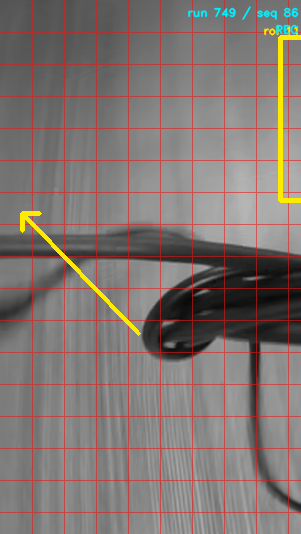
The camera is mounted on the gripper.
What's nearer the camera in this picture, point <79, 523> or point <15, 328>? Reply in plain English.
That's point <79, 523>.
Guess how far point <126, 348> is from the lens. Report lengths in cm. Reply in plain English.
Its depth is about 31.7 cm.
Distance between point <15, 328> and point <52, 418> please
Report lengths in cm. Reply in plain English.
Somewhere around 7.2 cm.
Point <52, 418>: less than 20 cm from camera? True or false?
false
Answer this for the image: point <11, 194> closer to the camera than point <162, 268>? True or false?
false
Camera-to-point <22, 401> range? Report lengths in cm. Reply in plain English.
Point <22, 401> sits about 32.2 cm away.
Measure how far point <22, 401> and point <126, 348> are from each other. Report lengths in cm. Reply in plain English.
Looks like 7.2 cm.
